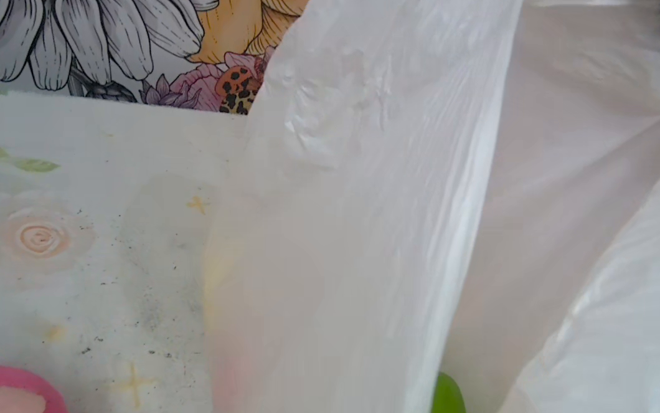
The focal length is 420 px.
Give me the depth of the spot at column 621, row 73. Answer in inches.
7
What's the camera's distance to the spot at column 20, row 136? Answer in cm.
42
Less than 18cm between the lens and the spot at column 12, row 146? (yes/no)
no
